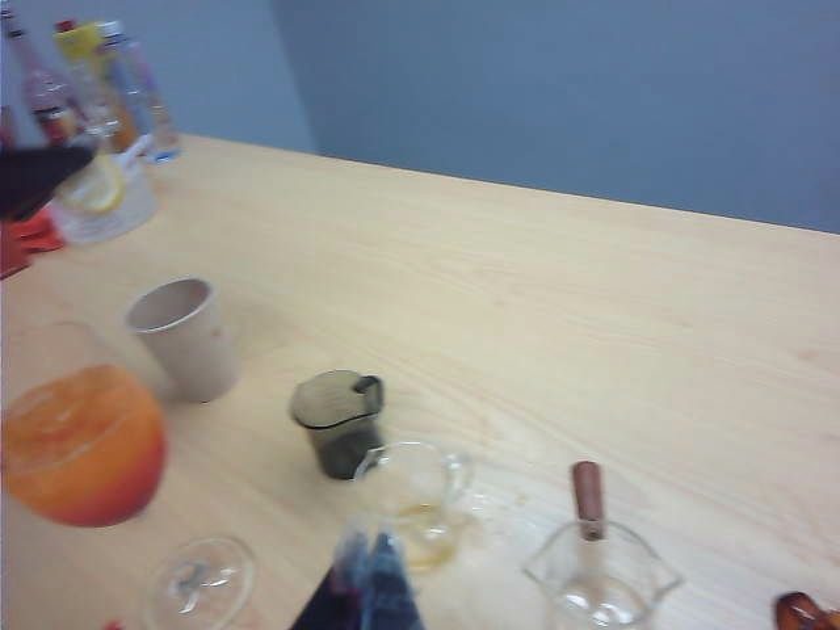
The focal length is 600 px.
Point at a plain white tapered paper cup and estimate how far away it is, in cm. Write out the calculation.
Position in the image: (185, 336)
Endpoints: (160, 286), (216, 397)
Apparent span = sqrt((216 - 160)**2 + (397 - 286)**2) = 124 px
Actual span ~ 11.1 cm
Distance from the camera = focal length * actual span / apparent span = 600 * 11.1 / 124 = 53.7 cm
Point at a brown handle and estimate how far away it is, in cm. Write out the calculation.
Position in the image: (588, 495)
Endpoints: (584, 460), (593, 539)
Apparent span = sqrt((593 - 584)**2 + (539 - 460)**2) = 80 px
Actual span ~ 4.6 cm
Distance from the camera = focal length * actual span / apparent span = 600 * 4.6 / 80 = 34.5 cm
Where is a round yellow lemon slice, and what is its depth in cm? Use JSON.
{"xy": [96, 190], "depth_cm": 44.6}
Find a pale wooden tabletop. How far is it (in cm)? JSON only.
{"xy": [565, 316], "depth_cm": 55.3}
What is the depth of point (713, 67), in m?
1.345
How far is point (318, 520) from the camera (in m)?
0.420
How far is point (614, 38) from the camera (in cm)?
144.1
